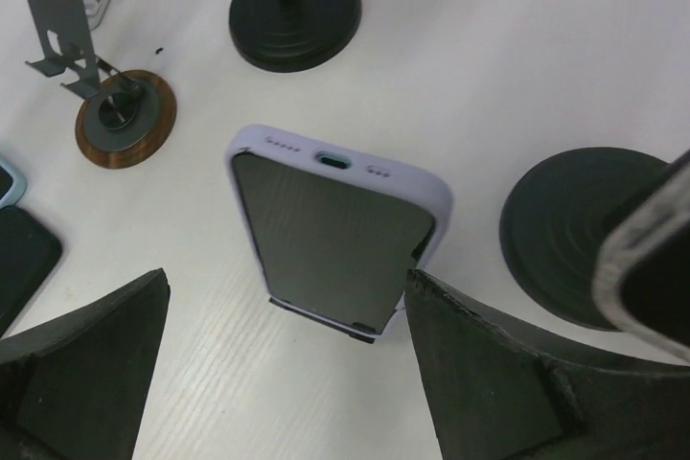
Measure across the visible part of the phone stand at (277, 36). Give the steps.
Actual span ≈ 9.9 cm
Opposite edges: (232, 36), (352, 36)
Span in pixels = 352 − 232 = 120 px
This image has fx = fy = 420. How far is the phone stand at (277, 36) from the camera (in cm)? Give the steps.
Distance = focal length × actual span ÷ span in pixels = 420 × 9.9 ÷ 120 = 34.6 cm
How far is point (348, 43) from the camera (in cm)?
33.1
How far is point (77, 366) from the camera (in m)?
0.085
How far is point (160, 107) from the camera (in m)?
0.342
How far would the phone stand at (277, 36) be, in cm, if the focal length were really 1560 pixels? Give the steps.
Distance = focal length × actual span ÷ span in pixels = 1560 × 9.9 ÷ 120 = 128.7 cm
